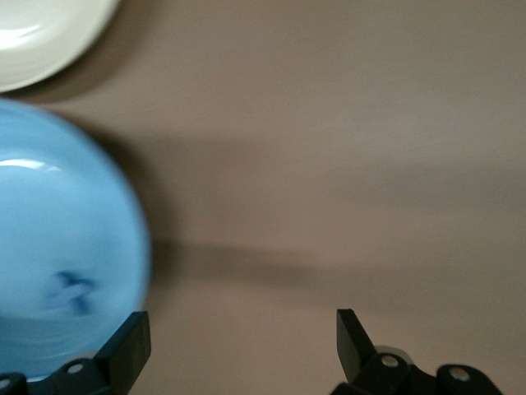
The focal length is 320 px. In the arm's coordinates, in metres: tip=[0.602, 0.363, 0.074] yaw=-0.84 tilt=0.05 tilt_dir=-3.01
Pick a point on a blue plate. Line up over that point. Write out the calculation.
Blue plate: pixel (76, 240)
Going straight down, the gripper lands at: (251, 263)
Error right in the picture ~ -0.128 m
Error up in the picture ~ 0.019 m
Picture right, in the arm's axes = (cos(yaw), sin(yaw)) = (cos(-0.84), sin(-0.84)) = (0.667, -0.745)
Picture up, in the arm's axes = (-sin(yaw), cos(yaw)) = (0.745, 0.667)
Move = error right * picture right + error up * picture up = -0.128 * (0.667, -0.745) + 0.019 * (0.745, 0.667) = (-0.071, 0.108) m
New position = tip + move = (0.602, 0.363) + (-0.071, 0.108) = (0.531, 0.471) m
Distance to move = sqrt((-0.071)**2 + 0.108**2) = 0.129 m
Lined up before moving (within 0.02 m)? 0.129 >= 0.02, so no
